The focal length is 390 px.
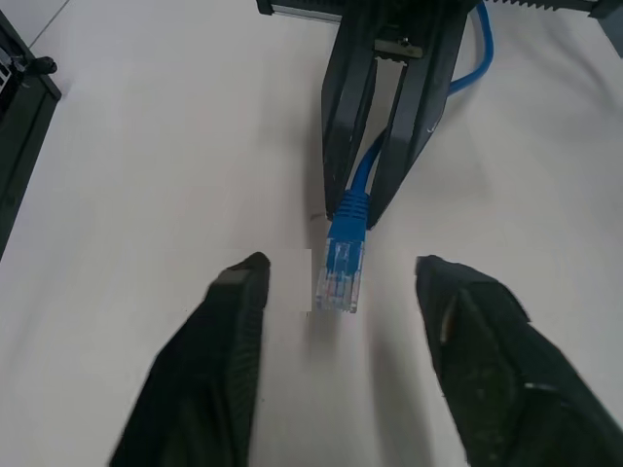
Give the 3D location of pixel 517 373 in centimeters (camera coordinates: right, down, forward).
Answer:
(3.2, 2.1, 5.9)

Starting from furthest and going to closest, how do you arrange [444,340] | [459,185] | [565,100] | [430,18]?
[565,100] → [459,185] → [430,18] → [444,340]

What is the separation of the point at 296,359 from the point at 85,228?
122mm

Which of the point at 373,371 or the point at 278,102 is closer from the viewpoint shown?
the point at 373,371

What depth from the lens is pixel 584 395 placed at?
58 mm

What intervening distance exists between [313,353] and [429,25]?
0.12m

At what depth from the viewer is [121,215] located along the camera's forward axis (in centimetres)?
18.4

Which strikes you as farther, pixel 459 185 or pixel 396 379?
pixel 459 185

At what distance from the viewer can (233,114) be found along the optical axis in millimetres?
213

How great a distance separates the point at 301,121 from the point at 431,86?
0.10 metres

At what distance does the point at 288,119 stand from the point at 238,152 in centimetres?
3.3

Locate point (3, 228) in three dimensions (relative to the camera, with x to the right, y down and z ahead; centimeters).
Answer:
(-14.4, -0.4, 17.7)

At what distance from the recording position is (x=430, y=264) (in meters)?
0.10

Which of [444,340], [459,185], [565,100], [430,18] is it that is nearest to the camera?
[444,340]

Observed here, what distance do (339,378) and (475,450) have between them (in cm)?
6.5

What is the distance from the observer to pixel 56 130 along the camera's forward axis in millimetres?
224

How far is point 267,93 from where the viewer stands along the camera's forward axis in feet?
0.72

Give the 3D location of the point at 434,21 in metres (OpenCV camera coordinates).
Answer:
(0.037, -0.065, 0.115)

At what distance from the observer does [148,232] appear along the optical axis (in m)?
0.18

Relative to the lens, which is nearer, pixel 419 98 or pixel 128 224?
pixel 419 98

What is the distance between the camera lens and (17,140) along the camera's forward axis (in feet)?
0.66

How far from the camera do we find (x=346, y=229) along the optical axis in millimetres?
116

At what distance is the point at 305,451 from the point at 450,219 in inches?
4.26
